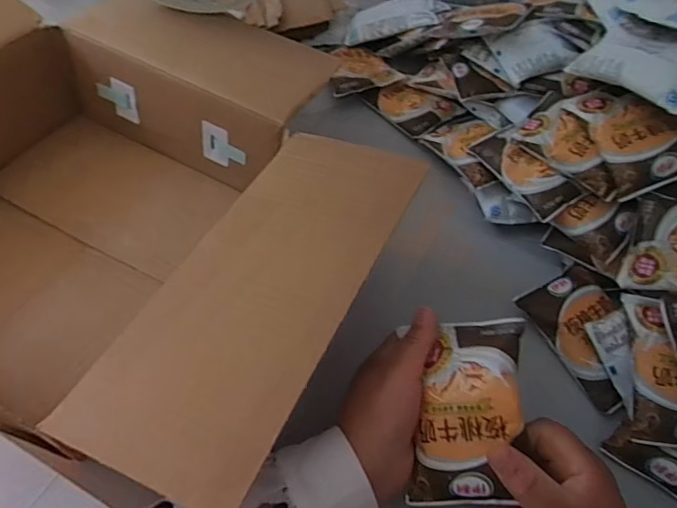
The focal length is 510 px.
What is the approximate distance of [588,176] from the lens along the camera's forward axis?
0.488 meters

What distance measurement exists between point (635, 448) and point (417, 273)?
299 millimetres

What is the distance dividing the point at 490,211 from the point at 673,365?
0.231 metres

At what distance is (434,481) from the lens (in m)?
0.353

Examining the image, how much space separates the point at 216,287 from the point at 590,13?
50.5cm

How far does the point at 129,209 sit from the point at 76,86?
149mm

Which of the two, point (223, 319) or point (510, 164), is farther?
point (510, 164)

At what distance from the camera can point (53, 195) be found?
548 millimetres

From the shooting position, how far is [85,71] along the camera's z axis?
22.19 inches

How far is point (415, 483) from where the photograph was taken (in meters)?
0.361

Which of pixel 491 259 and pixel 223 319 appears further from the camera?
pixel 491 259

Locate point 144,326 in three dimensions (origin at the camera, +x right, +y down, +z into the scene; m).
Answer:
(-0.132, 0.050, 0.363)

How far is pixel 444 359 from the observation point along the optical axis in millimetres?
368

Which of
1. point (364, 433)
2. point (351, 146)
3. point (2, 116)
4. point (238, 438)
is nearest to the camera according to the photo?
point (238, 438)

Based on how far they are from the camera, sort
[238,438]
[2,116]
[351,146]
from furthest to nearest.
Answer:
[2,116], [351,146], [238,438]

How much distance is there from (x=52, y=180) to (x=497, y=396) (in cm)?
49.1

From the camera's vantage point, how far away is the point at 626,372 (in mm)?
424

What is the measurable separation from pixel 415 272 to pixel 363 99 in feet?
0.792

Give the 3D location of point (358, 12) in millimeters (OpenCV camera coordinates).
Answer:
(31, -356, 753)

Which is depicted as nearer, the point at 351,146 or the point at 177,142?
the point at 351,146

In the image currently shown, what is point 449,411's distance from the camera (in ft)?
1.148

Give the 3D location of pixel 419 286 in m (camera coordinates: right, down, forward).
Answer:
(0.099, 0.039, 0.618)

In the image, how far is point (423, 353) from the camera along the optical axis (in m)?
0.369
